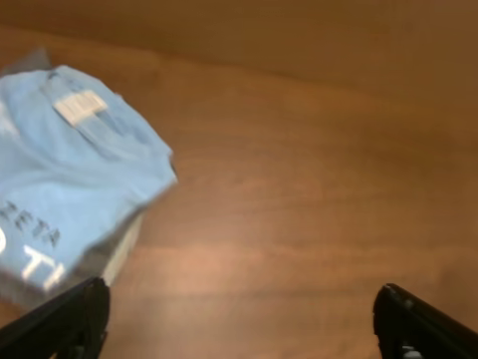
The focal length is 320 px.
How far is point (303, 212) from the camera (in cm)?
60.1
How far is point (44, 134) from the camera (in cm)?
31.5
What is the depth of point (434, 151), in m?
0.779
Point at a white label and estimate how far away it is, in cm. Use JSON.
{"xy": [78, 106], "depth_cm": 33.1}
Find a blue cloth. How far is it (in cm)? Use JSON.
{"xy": [38, 179], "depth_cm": 30.9}
